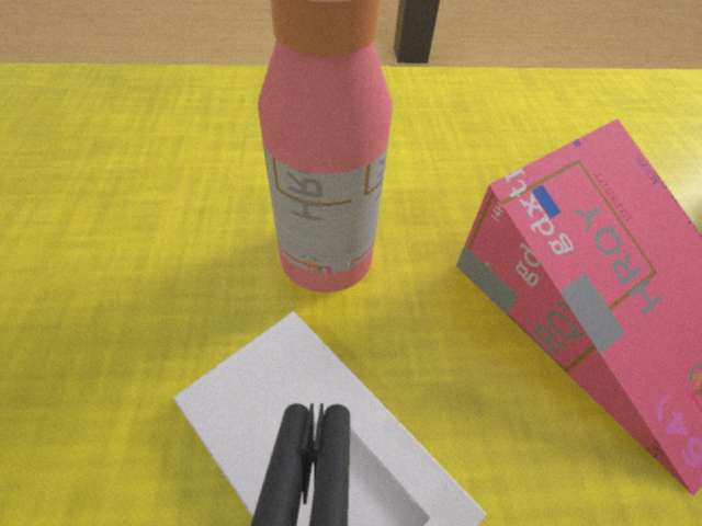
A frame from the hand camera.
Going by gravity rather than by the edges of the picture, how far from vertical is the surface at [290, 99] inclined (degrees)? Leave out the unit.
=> 22
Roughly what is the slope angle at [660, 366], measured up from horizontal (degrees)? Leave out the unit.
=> 24
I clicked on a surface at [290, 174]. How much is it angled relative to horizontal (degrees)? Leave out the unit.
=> 90
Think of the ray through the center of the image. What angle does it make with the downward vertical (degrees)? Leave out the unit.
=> 38
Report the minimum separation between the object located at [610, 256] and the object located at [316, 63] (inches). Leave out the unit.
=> 1.6
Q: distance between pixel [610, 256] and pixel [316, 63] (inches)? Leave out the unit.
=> 5.4
